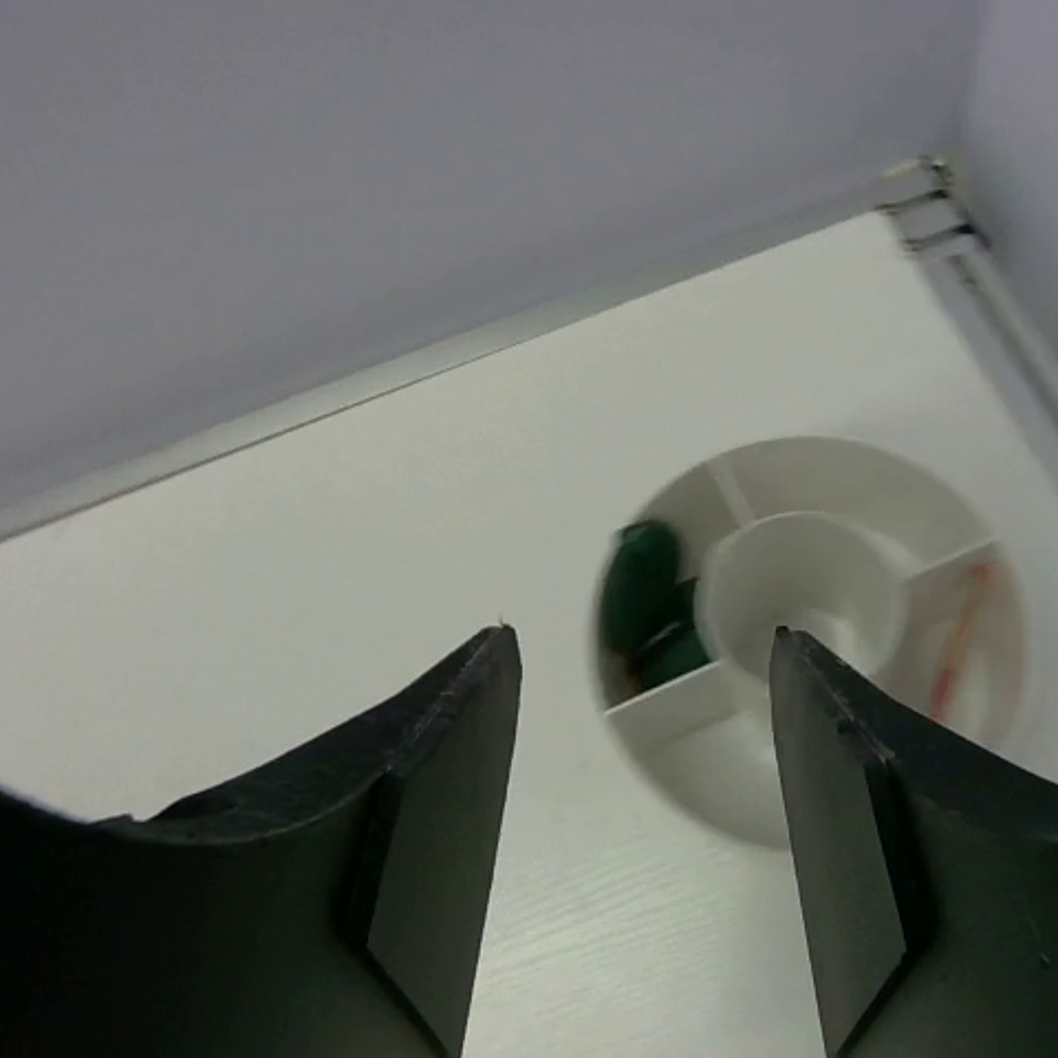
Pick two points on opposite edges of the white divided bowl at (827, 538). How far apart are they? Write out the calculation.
Real size ≈ 14.0 cm
Opposite edges: (606, 720), (990, 538)
Apparent size = √((990 − 606)² + (720 − 538)²) = 425 px
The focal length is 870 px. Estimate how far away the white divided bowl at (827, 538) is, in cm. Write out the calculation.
Depth = focal length × real size ÷ apparent size = 870 × 14.0 ÷ 425 = 28.7 cm
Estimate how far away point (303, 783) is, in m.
0.081
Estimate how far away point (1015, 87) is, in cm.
43.0
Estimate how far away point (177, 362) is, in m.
0.471
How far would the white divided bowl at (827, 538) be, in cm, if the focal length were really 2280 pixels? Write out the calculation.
Depth = focal length × real size ÷ apparent size = 2280 × 14.0 ÷ 425 = 75.1 cm
